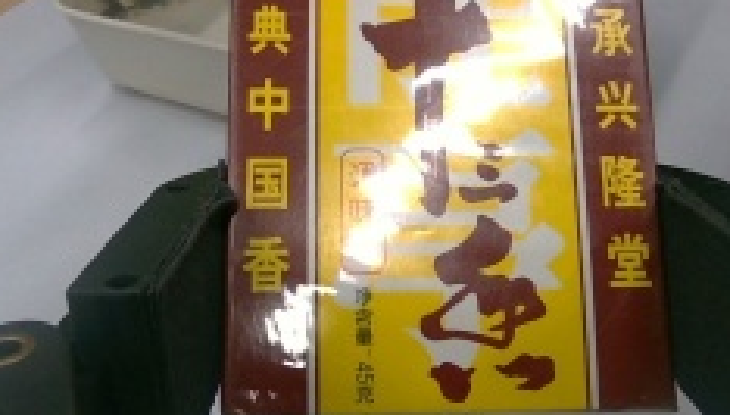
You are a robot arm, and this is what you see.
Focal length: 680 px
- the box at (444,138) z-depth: 8.8 cm
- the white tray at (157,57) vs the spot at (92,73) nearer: the white tray at (157,57)
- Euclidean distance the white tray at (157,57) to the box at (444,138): 25.0 cm
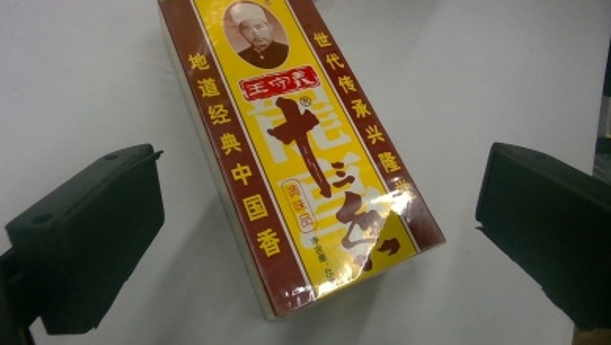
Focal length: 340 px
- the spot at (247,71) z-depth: 11.5 cm
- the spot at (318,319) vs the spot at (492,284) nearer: the spot at (318,319)
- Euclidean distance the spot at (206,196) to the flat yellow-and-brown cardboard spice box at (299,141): 3.9 cm
